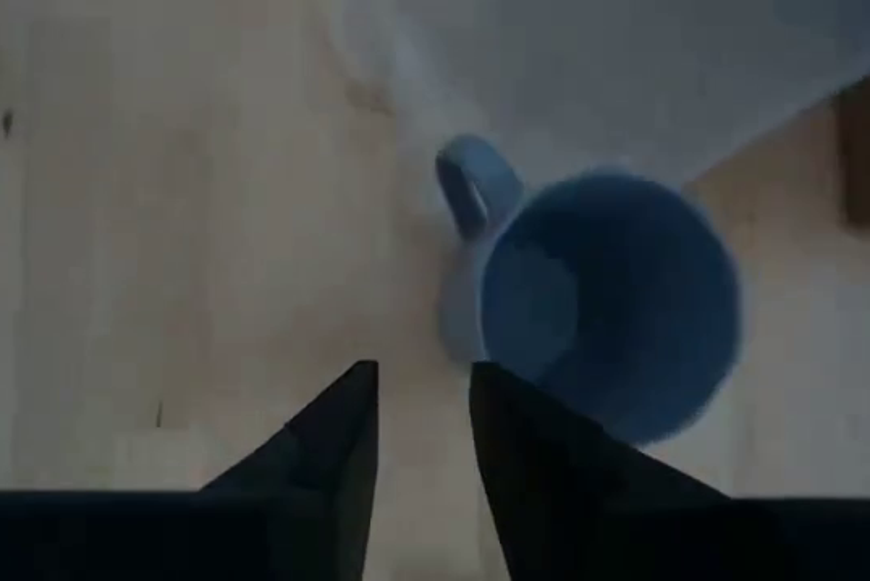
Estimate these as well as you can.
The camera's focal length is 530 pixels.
Input: Moving forward 7 cm along where it's aimed, does the hand stay short of the mug at (x=605, y=308)?
Output: Yes
Input: On which side, left or right, of the fingers is the mug at (x=605, y=308)?
Output: Right
